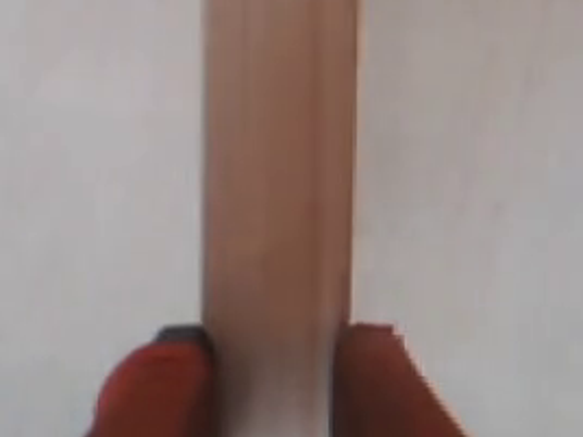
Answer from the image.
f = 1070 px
**Need depth of pixel <185, 85> from the camera. (Unit: cm) No need to be exact. Number only.**
22

**Judging by depth only, is pixel <279, 420> nearer to the viewer than pixel <370, 70>? True or false?**
true

**Looking at this photo, what's the depth of pixel <188, 422>? (Unit: cm) No need to be exact. Number only.**
9

**Under 11 centimetres from the camera, pixel <177, 201>? True or false?**
false

**Need to know the nearer one: pixel <355, 307> or pixel <314, 183>.**
pixel <314, 183>

**Pixel <370, 70> is how far from pixel <314, 183>? (Unit: cm) No need to be exact. Number only.**
10

